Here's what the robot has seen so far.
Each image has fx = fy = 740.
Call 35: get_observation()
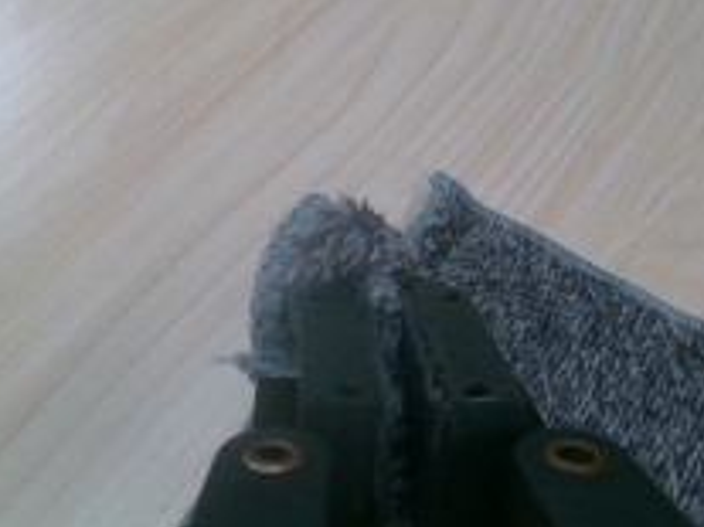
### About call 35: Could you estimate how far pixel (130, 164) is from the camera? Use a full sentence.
Relative to the camera, pixel (130, 164) sits at a depth of 24.0 centimetres.

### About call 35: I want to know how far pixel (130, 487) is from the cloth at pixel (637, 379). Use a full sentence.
The Euclidean distance from pixel (130, 487) to the cloth at pixel (637, 379) measures 13.9 centimetres.

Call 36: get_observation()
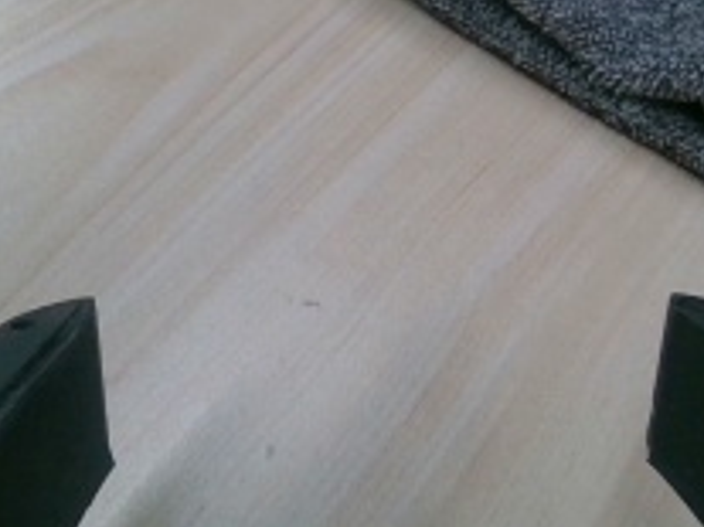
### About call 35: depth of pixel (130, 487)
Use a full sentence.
From where the picture was taken, pixel (130, 487) is about 18.5 centimetres away.

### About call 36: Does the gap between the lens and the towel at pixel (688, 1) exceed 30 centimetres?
No

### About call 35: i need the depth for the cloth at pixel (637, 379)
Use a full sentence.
From where the picture was taken, the cloth at pixel (637, 379) is about 20.6 centimetres away.

